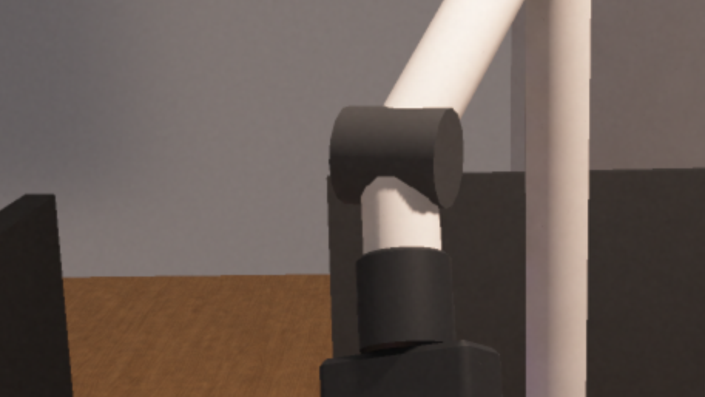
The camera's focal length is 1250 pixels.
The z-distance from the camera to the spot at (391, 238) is 80.8 centimetres.
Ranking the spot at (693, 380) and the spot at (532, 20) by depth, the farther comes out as the spot at (693, 380).
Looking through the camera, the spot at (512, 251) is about 181.9 centimetres away.
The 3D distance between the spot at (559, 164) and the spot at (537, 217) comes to 4.9 centimetres.
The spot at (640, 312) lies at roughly 182.6 centimetres from the camera.
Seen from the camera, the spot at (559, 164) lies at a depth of 101.7 centimetres.
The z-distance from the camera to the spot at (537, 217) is 103.5 centimetres.
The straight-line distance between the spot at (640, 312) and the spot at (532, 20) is 92.3 centimetres.
